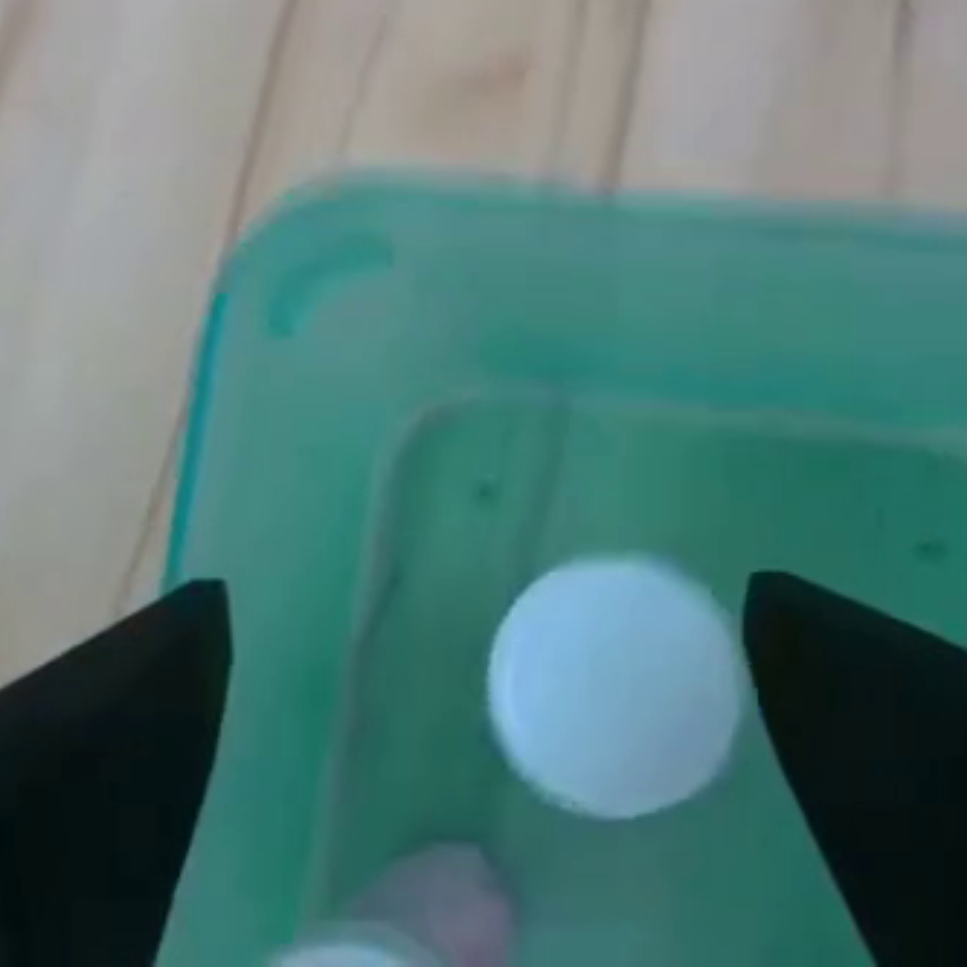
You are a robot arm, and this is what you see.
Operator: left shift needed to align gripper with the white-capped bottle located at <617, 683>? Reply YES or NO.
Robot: NO
